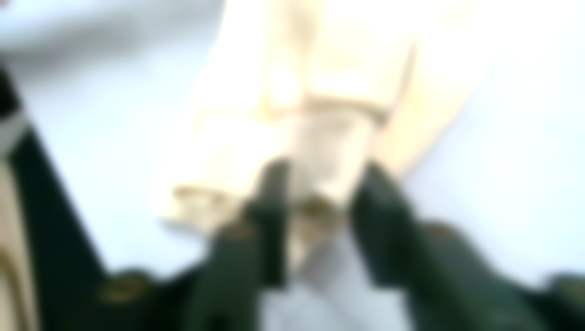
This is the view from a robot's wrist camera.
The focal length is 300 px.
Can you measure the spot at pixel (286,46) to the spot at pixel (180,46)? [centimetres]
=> 14.3
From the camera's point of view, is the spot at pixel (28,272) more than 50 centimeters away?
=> No
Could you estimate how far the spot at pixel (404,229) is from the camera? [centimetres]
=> 7.2
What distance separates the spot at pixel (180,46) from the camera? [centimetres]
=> 23.7
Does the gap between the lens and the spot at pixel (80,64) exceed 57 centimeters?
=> No
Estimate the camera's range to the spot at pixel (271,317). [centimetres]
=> 12.8
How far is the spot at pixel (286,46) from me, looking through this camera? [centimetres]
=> 13.1
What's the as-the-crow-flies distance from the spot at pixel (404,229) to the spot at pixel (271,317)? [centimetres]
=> 8.4
